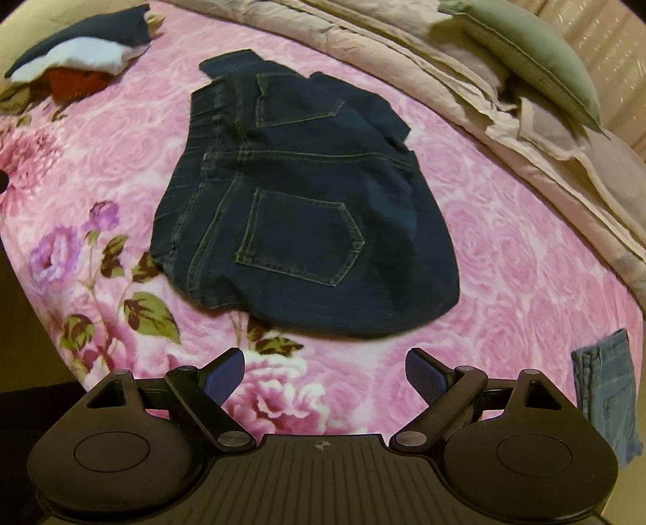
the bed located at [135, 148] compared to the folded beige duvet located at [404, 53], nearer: bed
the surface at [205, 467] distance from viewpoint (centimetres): 4.8
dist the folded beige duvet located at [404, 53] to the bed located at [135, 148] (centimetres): 54.5
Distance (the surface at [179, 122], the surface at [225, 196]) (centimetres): 21.5
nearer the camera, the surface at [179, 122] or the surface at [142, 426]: surface at [142, 426]
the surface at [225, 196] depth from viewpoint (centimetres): 32.0
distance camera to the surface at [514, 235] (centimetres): 45.1
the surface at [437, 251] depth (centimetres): 34.6
